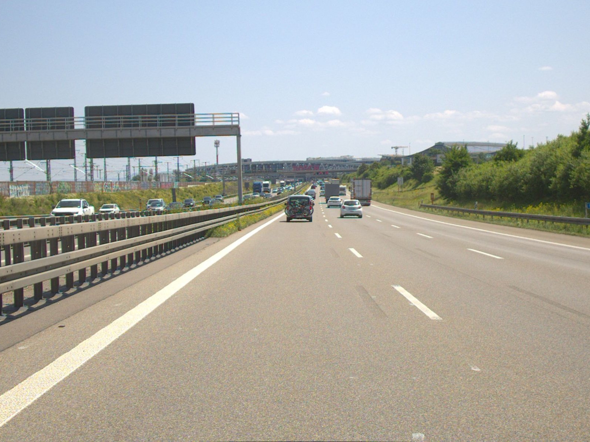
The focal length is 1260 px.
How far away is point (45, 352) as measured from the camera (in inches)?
498

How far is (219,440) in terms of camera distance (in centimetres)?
813

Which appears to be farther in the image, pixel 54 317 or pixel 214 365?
pixel 54 317

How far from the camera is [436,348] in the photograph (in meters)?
13.2

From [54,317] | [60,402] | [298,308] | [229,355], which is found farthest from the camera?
[298,308]

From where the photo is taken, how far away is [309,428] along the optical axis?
333 inches

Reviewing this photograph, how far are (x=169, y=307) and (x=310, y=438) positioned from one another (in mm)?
10100

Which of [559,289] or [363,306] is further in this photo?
[559,289]

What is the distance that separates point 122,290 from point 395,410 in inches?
504

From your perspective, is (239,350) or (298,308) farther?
(298,308)

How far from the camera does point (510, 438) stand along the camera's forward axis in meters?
8.21

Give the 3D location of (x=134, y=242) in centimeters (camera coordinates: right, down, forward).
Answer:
(-321, 43, 2532)

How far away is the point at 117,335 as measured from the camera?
14231 mm

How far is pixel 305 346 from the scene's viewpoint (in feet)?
44.2

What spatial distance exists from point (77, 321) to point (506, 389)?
7.14 meters

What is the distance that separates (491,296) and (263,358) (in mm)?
8529

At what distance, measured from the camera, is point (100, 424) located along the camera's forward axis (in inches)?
339

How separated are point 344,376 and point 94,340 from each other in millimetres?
3713

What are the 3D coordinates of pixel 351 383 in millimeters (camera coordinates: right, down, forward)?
(474, 1355, 10621)

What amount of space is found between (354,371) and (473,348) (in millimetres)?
2206

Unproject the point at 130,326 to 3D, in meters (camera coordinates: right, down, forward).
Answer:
(-2.00, 1.27, 15.35)

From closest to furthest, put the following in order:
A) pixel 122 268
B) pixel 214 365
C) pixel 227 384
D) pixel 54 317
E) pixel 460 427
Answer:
1. pixel 460 427
2. pixel 227 384
3. pixel 214 365
4. pixel 54 317
5. pixel 122 268

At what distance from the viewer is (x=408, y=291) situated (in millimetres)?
21296
